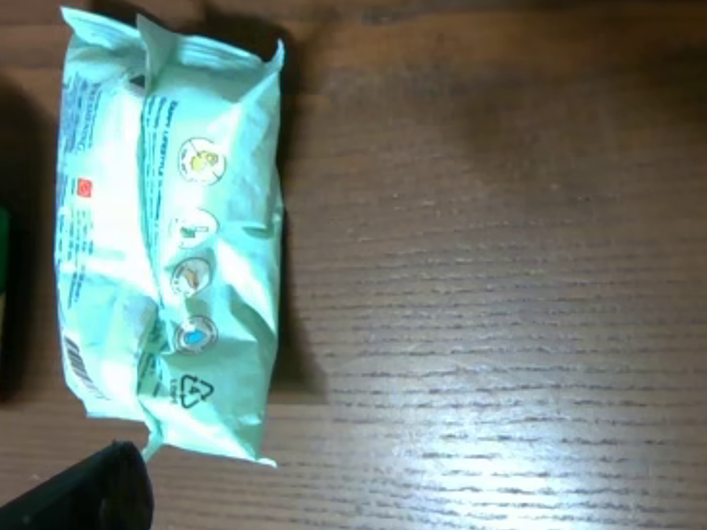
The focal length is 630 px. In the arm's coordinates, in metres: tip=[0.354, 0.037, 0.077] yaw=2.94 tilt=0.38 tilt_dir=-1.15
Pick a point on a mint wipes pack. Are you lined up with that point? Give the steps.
Mint wipes pack: pixel (169, 196)
Going straight down, the gripper lands at: (519, 339)
Gap right in the image: about -0.091 m
Gap up in the image: about 0.041 m
Image right, in the arm's axes = (cos(yaw), sin(yaw)) = (cos(2.94), sin(2.94)) = (-0.980, 0.200)
Image up, in the arm's axes = (-sin(yaw), cos(yaw)) = (-0.200, -0.980)
Move = gap right * image right + gap up * image up = -0.091 * (-0.980, 0.200) + 0.041 * (-0.200, -0.980) = (0.081, -0.058) m
New position = tip + move = (0.354, 0.037) + (0.081, -0.058) = (0.435, -0.021) m
Distance to move = sqrt(0.081^2 + (-0.058)^2) = 0.100 m
Lined up (within 0.02 m)? 0.100 >= 0.02, so no
